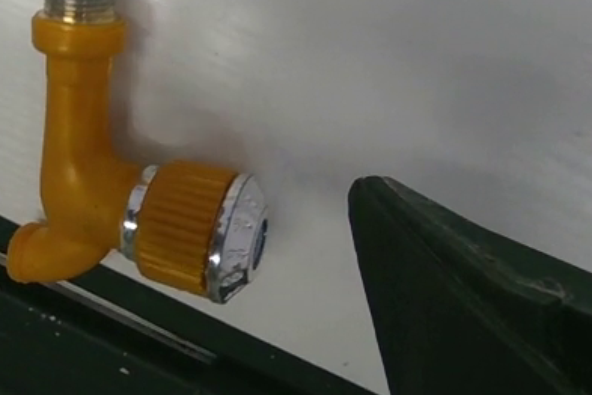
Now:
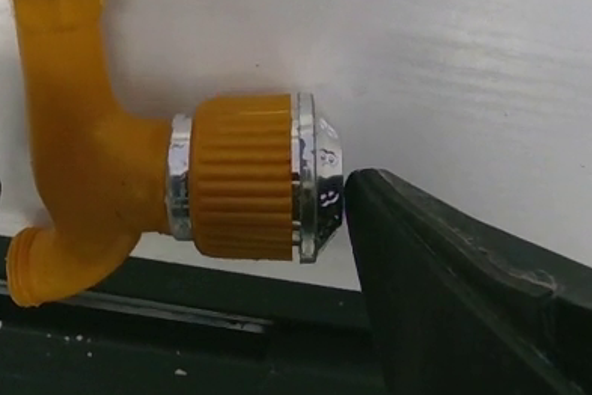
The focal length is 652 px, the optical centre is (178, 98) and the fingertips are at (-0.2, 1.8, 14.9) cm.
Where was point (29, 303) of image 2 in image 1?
[19, 280]
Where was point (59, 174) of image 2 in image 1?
[55, 185]
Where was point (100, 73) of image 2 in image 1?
[98, 121]
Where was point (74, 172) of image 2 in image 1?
[65, 187]
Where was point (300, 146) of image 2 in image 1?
[220, 213]
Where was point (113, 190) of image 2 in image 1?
[88, 209]
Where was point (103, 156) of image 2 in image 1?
[86, 181]
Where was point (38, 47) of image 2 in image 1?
[56, 94]
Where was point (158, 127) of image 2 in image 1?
[132, 171]
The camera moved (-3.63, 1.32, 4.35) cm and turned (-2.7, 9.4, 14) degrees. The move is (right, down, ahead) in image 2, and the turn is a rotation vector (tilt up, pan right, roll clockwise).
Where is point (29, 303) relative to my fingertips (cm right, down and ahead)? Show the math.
Match in image 1: (19, 280)
Lens distortion: small
With the camera's turn undone = (19, 280) rotated by (2.7, -9.4, -14) degrees = (-48, 303)
Shift in x = -48 - 29 = -77 px
Pixels from centre = -48 - 178 = -226 px
Depth = (focal length * move right - pixels from centre * move ahead) / shift = (652 * (-3.63) - (-226) * 4.35) / (-77) = (-2366.76 - (-983.1)) / (-77) = -1383.66 / (-77) = 18.0 cm
Right of the camera = (x - centre x) * depth / focal length = (29 - 178) * 18.0 / 652 = -4.1 cm
Down from the camera = (y - centre y) * depth / focal length = (303 - 98) * 18.0 / 652 = 5.7 cm
Offset = (right, down, depth) - fingertips = (-4.1, 5.7, 18.0) - (-0.2, 1.8, 14.9) = (-3.9, 3.9, 3.1) cm
Would closing now pinch that exact spot? no
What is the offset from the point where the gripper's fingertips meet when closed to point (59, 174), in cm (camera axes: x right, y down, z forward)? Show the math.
Match in image 1: (55, 185)
Lens distortion: small
With the camera's turn undone = (55, 185) rotated by (2.7, -9.4, -14) degrees = (-36, 199)
Shift in x = -36 - 59 = -95 px
Pixels from centre = -36 - 178 = -214 px
Depth = (focal length * move right - pixels from centre * move ahead) / shift = (652 * (-3.63) - (-214) * 4.35) / (-95) = (-2366.76 - (-930.9)) / (-95) = -1435.86 / (-95) = 15.1 cm
Right of the camera = (x - centre x) * depth / focal length = (59 - 178) * 15.1 / 652 = -2.8 cm
Down from the camera = (y - centre y) * depth / focal length = (174 - 98) * 15.1 / 652 = 1.8 cm
Offset = (right, down, depth) - fingertips = (-2.8, 1.8, 15.1) - (-0.2, 1.8, 14.9) = (-2.6, 0.0, 0.2) cm
Would closing now pinch that exact spot? maybe
